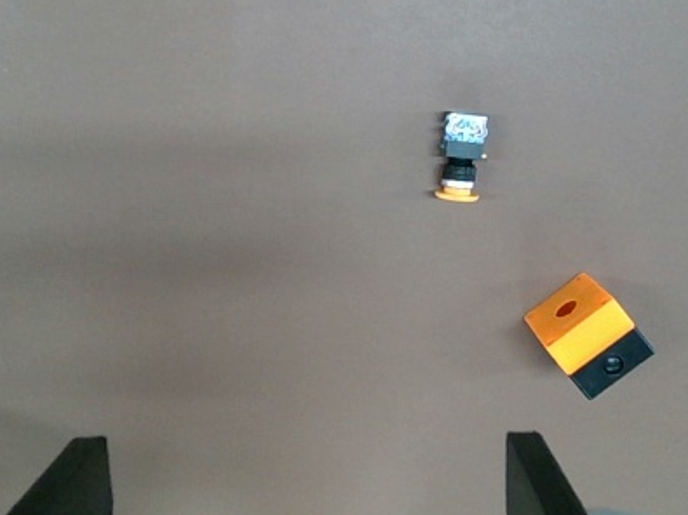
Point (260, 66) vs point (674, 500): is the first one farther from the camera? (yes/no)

no

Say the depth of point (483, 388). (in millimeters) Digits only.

673

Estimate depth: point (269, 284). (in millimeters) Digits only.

639

